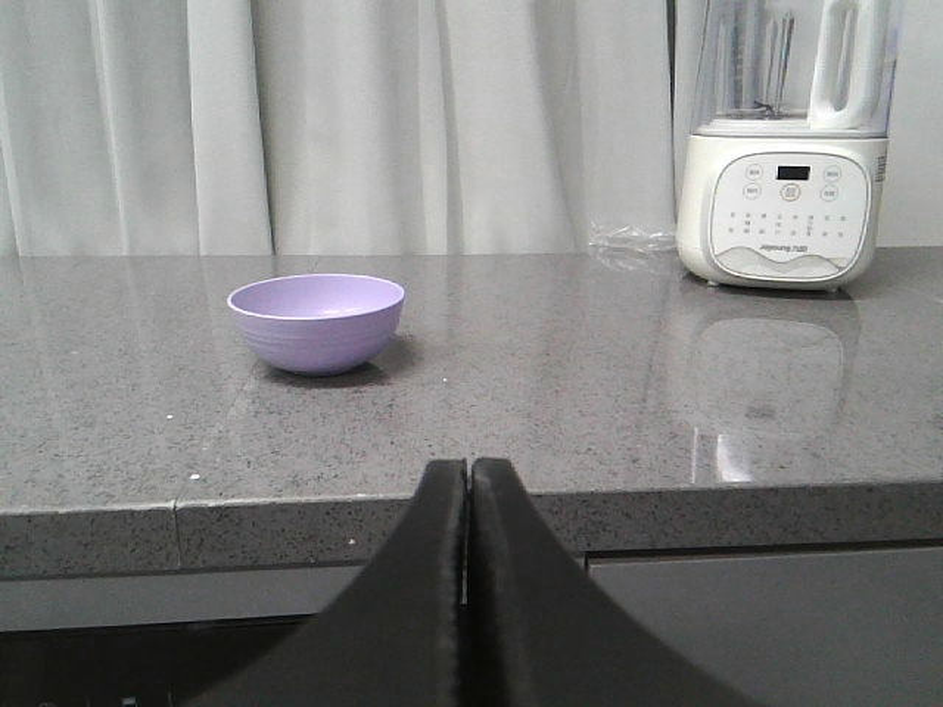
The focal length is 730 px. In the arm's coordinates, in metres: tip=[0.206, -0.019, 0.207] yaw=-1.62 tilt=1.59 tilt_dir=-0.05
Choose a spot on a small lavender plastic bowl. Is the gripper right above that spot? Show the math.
Small lavender plastic bowl: at (313, 324)
Spot straight below the gripper: below the picture
Offset right in the picture: about -0.102 m
Offset up in the picture: about 0.377 m
Picture right, in the arm's axes = (cos(yaw), sin(yaw)) = (cos(-1.62), sin(-1.62)) = (-0.049, -0.999)
Picture up, in the arm's axes = (-sin(yaw), cos(yaw)) = (0.999, -0.049)
Move = offset right * picture right + offset up * picture up = -0.102 * (-0.049, -0.999) + 0.377 * (0.999, -0.049) = (0.382, 0.083) m
Target = tip + move = (0.206, -0.019) + (0.382, 0.083) = (0.588, 0.064) m
Distance to move = sqrt(0.382^2 + 0.083^2) = 0.391 m
Lined up (within 0.02 m)? 0.391 >= 0.02, so no
